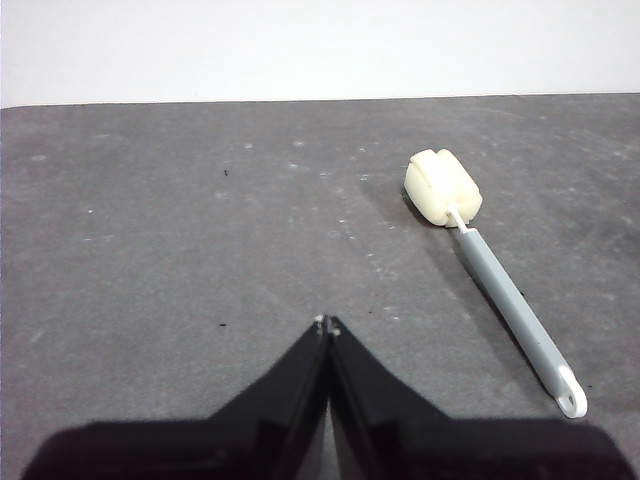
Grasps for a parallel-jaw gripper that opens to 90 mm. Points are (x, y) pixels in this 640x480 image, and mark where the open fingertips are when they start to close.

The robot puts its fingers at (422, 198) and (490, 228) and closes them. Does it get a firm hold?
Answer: No

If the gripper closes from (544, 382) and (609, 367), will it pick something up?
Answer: No

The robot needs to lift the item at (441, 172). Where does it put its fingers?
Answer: [[427, 230], [502, 258]]

